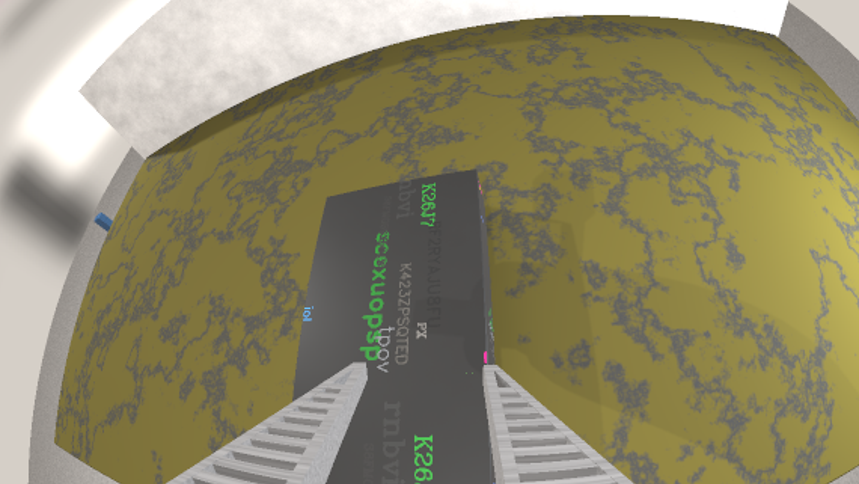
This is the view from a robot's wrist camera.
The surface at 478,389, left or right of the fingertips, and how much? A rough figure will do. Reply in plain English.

The sideways correction needed to align the end effector with the surface at 478,389 is 26 mm right.

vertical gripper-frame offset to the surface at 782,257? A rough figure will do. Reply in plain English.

On the wrist cam picture, the surface at 782,257 is away from where the fingers aim, vertically, by 34 mm up.

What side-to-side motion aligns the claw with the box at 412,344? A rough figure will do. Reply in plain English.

To line the gripper up with the box, it needs to move 16 mm left.

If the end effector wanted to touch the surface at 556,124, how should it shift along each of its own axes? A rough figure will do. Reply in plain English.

The move that takes the tool tip to the surface at 556,124, in its own frame, is 124 mm right, 148 mm up and 275 mm forward.

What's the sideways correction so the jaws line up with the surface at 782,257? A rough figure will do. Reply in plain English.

The arm's lateral step to align the jaws with the surface at 782,257 is 322 mm right.

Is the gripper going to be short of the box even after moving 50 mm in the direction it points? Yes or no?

yes

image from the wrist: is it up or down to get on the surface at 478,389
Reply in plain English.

Seen from the hand camera, aiming at the surface at 478,389 calls for a shift down.

